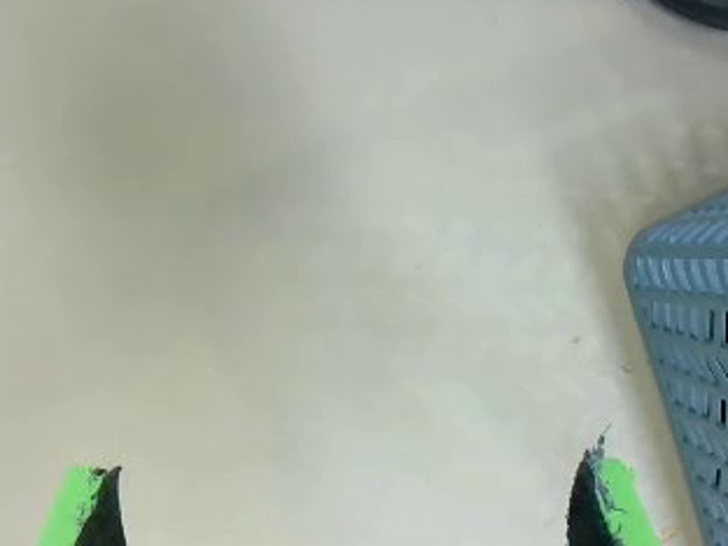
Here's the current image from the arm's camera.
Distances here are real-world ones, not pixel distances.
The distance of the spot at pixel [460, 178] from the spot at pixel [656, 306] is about 9.0 cm.
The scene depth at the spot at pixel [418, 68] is 31.6 cm.
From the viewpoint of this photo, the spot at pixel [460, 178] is 32.1 cm away.
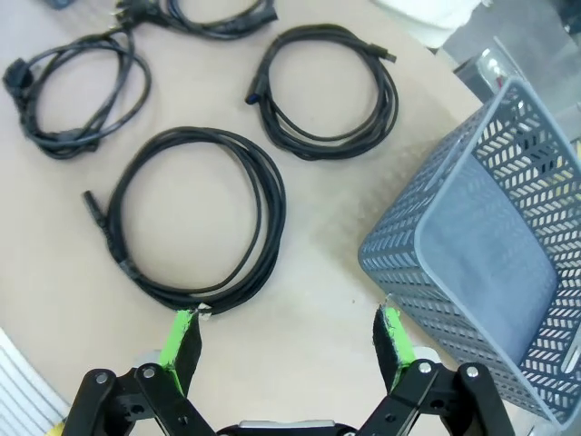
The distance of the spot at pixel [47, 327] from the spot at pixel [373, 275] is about 32.6 cm.
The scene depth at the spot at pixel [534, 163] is 28.7 cm.
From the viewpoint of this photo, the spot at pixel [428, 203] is 20.0 cm away.
